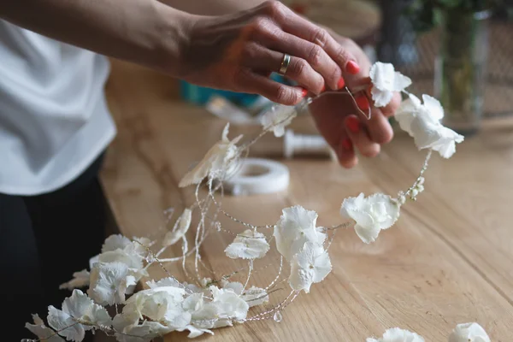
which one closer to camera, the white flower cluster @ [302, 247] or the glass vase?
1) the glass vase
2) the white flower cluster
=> 2
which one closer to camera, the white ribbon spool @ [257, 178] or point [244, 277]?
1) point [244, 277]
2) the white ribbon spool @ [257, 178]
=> 1
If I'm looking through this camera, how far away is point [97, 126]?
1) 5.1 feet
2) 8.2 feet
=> 1
